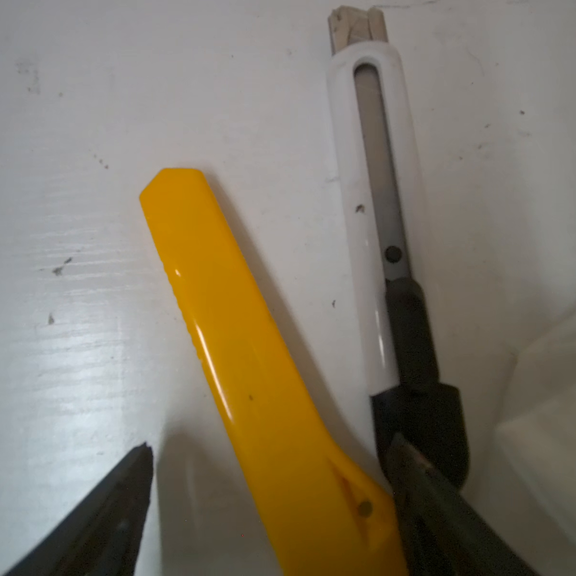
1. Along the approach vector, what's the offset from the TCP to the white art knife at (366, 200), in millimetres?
50 millimetres
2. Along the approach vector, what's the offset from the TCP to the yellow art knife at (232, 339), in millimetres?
17 millimetres
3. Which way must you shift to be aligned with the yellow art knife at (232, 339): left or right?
Left
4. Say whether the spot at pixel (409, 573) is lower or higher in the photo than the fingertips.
Lower
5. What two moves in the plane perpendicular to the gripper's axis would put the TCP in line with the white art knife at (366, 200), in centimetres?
Right by 3.4 centimetres, then up by 6.2 centimetres
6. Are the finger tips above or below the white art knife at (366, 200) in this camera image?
Below
